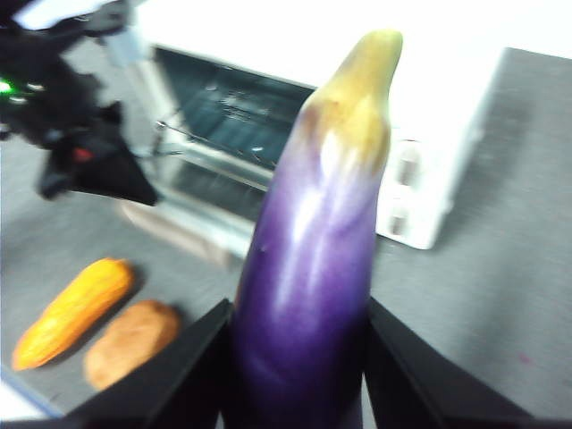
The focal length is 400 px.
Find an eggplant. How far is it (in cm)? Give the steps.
Pixel: (313, 267)
Edges: (258, 219), (374, 234)
Span in pixels = sqrt((374 - 258)^2 + (234 - 219)^2) = 117 px
Actual span ≈ 2.8 cm
Distance from the camera = focal length * actual span / span in pixels = 400 * 2.8 / 117 = 9.6 cm
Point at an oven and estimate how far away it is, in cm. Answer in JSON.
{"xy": [428, 161], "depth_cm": 32.7}
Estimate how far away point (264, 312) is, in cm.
8.9
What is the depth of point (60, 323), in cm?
39.6
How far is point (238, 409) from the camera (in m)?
0.095
